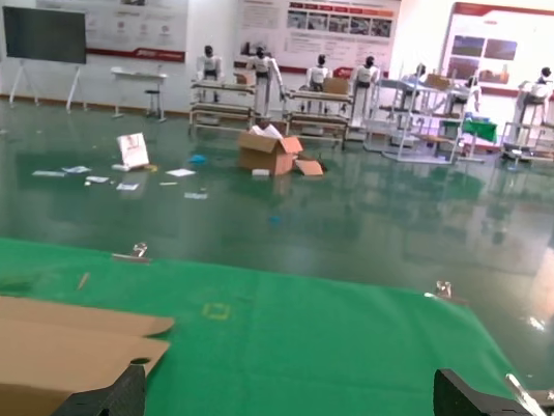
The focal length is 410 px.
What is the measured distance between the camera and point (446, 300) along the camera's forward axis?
0.750 m

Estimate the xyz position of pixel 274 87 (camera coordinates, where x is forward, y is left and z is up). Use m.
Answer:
(7.272, 0.040, 2.160)

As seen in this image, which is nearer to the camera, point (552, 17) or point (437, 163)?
point (437, 163)

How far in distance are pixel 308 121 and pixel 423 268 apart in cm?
441.0

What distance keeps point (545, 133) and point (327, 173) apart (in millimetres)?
4880

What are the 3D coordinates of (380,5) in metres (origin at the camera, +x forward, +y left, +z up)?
(7.295, -1.867, 3.649)

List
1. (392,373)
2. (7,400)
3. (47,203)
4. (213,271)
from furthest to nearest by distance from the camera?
(47,203), (213,271), (392,373), (7,400)

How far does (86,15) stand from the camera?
23.351 ft

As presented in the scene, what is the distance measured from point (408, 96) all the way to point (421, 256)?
4.522 metres

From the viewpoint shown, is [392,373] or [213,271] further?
[213,271]

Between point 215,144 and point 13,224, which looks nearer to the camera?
point 13,224

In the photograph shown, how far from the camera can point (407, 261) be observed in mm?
2867

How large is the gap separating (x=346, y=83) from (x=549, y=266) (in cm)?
446.7

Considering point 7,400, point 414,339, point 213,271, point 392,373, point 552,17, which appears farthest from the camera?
point 552,17

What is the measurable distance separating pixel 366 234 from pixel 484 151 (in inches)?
222.55

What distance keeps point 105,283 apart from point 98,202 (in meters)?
2.660

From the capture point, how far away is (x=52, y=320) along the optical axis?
22.29 inches

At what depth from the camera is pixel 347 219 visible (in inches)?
138.93

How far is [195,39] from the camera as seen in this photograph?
7.406 m

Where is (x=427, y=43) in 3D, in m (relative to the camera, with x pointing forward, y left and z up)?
(7.439, -2.750, 3.021)

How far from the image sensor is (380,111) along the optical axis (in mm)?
7315

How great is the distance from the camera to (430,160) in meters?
6.569

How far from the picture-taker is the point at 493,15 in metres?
7.206
